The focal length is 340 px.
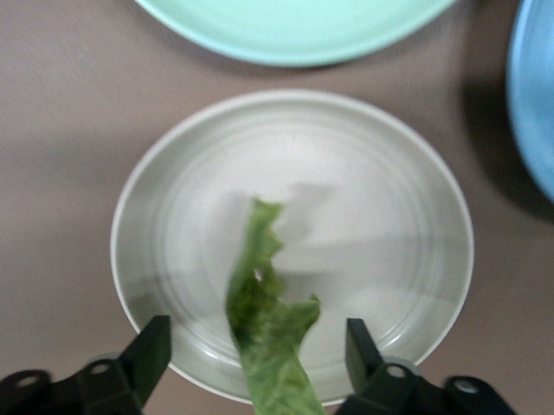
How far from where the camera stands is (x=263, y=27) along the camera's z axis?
5.80 inches

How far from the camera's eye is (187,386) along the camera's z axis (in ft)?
0.808

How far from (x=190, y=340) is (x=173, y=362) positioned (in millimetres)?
16

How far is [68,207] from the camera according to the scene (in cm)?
19.9

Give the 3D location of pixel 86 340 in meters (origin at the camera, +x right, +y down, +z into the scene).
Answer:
(-0.136, 0.091, 0.234)

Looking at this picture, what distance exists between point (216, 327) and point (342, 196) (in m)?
0.116

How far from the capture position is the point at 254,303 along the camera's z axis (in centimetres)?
17.5

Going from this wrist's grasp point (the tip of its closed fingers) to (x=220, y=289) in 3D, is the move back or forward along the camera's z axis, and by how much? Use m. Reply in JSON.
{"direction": "forward", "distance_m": 0.044}

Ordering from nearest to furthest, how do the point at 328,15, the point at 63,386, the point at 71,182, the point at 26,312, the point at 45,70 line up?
the point at 63,386 → the point at 328,15 → the point at 45,70 → the point at 71,182 → the point at 26,312

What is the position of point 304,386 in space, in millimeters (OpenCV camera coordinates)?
(13, 90, 170)

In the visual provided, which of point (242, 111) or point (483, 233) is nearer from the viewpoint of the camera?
point (242, 111)

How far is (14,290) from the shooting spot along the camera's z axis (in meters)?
0.222

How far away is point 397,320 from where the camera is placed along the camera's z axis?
20.6 cm

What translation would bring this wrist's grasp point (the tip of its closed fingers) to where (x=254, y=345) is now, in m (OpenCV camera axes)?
(-0.002, 0.006, 0.007)

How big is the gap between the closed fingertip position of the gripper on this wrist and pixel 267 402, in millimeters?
37

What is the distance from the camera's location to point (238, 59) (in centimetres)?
16.8

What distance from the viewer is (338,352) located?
220mm

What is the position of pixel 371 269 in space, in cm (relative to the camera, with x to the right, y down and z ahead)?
(5.5, 3.5, 19.9)

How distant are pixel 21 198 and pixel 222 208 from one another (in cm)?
12.2

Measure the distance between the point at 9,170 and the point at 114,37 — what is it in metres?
0.101

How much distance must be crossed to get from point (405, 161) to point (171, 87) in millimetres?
127

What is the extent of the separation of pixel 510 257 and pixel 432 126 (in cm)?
9.7

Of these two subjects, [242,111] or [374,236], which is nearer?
[242,111]

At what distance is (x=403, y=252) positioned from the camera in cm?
19.4

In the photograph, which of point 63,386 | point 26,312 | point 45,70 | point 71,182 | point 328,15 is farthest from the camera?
point 26,312

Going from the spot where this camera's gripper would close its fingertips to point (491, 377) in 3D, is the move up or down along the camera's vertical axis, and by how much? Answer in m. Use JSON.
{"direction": "down", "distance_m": 0.055}

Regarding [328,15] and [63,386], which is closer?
[63,386]
